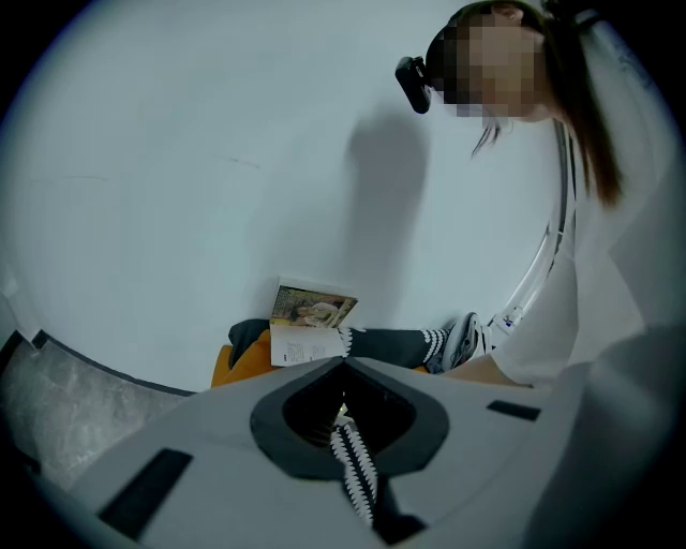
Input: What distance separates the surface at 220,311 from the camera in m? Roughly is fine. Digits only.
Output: 0.36
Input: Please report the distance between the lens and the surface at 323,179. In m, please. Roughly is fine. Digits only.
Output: 0.30
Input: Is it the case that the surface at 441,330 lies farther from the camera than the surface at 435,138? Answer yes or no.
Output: yes
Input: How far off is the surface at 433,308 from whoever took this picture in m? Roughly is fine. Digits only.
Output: 0.67
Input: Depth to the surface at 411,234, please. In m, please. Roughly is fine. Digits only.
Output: 0.43
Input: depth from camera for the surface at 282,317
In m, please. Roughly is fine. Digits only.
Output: 0.41
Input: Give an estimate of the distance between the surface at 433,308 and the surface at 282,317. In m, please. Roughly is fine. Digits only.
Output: 0.63
